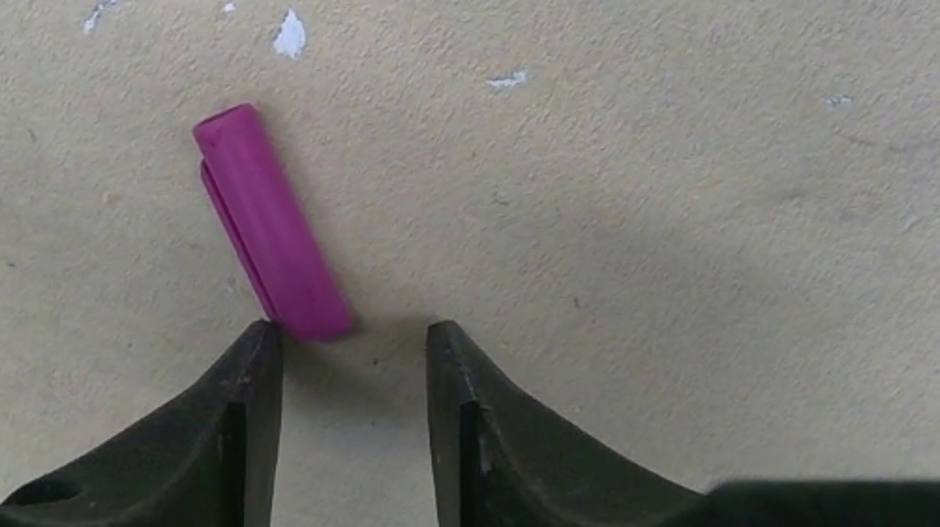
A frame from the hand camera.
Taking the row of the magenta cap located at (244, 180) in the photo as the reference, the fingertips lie below it.
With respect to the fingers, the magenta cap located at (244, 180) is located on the left.
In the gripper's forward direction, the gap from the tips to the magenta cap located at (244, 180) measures 14 mm.
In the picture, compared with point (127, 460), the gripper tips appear higher.
